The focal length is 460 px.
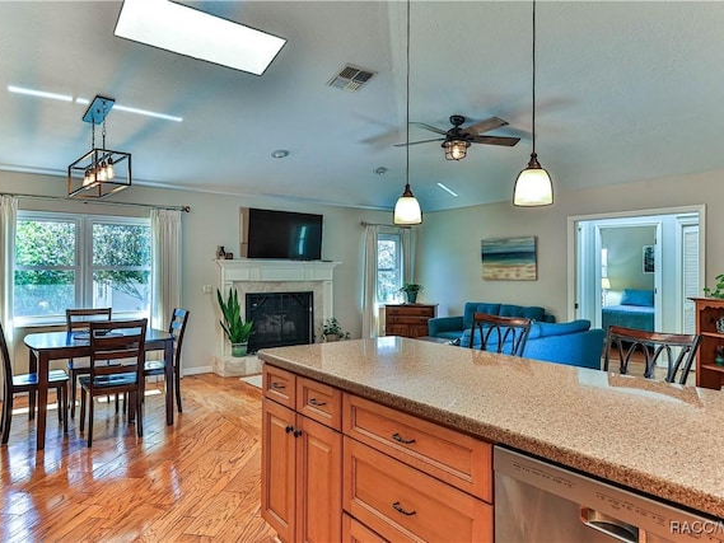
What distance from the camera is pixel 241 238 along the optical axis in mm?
6390

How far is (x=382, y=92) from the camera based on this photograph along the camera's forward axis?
4045 millimetres

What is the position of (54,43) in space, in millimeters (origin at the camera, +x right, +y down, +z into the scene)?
(-2035, -1505, 2991)

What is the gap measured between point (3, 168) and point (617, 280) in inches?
332

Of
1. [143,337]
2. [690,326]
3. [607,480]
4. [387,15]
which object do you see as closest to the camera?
[607,480]

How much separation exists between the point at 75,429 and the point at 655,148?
242 inches

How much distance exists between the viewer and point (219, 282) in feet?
20.3

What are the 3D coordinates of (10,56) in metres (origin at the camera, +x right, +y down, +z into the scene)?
(-2.39, -1.46, 3.08)

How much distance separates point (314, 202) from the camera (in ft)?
23.2

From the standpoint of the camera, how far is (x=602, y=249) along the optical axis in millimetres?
7127

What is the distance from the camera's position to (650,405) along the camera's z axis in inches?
55.2

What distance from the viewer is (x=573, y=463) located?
1.03 m

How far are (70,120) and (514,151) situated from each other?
451 centimetres

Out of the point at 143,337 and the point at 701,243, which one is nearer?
the point at 143,337

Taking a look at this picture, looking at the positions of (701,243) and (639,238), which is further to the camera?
(639,238)

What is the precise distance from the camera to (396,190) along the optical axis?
276 inches

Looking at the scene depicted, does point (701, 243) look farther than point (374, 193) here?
No

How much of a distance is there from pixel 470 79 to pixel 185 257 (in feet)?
13.5

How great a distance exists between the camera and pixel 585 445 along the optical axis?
1.06 m

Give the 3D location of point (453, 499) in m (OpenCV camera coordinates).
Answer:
(0.26, 0.64, 1.29)

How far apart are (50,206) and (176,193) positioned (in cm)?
138

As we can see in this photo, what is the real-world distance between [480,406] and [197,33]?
9.93 ft

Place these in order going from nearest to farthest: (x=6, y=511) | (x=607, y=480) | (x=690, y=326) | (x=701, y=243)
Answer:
(x=607, y=480), (x=6, y=511), (x=701, y=243), (x=690, y=326)
